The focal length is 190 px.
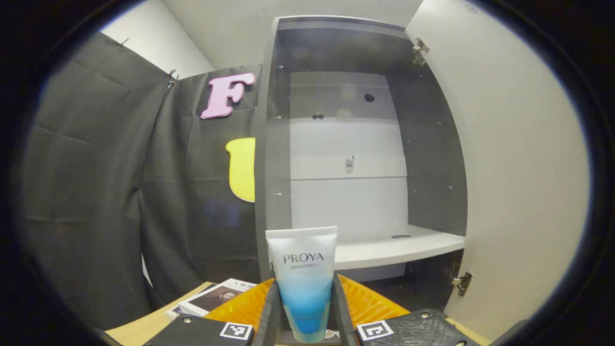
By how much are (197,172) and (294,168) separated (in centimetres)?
13.7

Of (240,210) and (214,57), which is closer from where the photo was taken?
(240,210)

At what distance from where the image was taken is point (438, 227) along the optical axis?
102 mm

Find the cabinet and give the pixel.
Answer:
(362, 147)

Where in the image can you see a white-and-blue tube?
[303,281]

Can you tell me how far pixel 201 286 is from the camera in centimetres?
16.7

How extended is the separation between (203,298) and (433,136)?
0.220m

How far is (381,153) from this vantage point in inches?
6.12

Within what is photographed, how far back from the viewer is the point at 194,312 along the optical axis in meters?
0.076

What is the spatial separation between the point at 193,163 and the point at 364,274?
0.764 feet

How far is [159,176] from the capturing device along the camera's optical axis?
0.199 m

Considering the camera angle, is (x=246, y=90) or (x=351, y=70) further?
(x=246, y=90)

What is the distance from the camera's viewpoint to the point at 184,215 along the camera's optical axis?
0.193 metres

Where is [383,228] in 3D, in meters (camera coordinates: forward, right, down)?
(0.142, 0.062, 0.051)

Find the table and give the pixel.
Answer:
(145, 329)

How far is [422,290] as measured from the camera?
97 mm

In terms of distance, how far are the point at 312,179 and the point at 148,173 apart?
229mm

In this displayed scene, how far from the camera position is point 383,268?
0.131 meters

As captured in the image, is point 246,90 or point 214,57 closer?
point 246,90

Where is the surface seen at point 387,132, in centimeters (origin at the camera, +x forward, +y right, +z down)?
(16.0, 7.3, -4.3)

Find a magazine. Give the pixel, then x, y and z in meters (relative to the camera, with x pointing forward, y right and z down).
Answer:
[210, 298], at (0.102, -0.075, 0.109)
